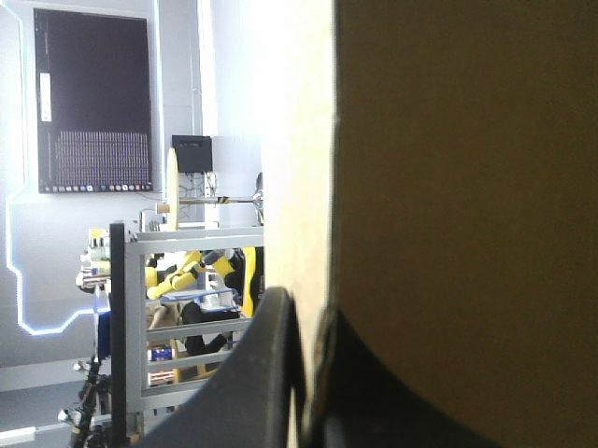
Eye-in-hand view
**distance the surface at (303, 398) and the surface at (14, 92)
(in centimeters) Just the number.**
441.6

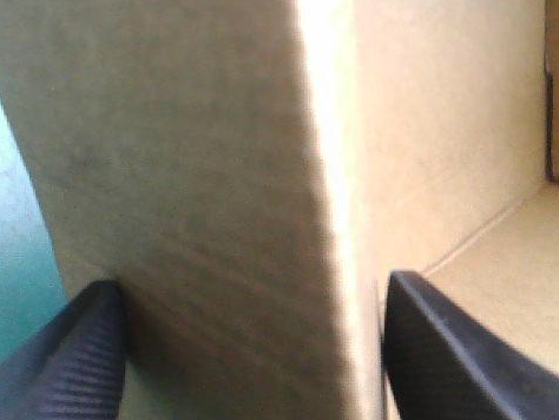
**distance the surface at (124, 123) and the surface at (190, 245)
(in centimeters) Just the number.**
2.3

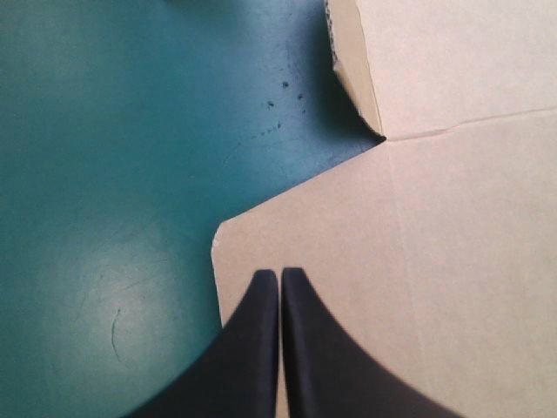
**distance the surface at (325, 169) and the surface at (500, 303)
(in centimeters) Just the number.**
11.5

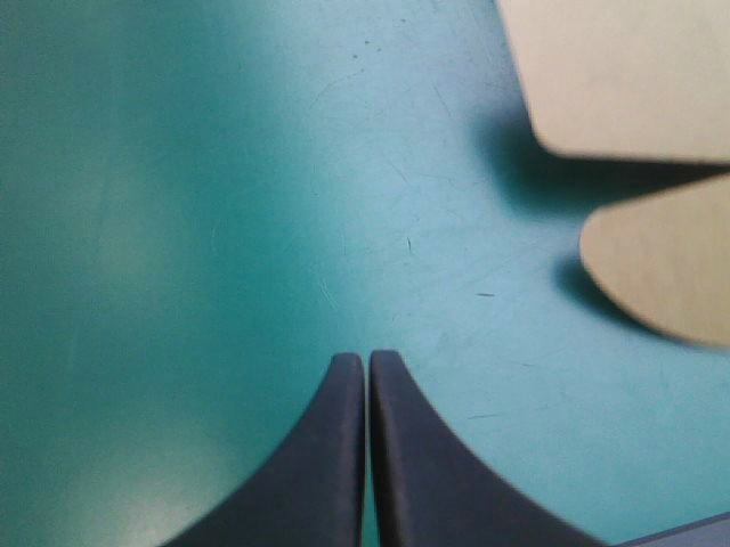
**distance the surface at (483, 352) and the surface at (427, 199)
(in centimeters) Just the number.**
9.3

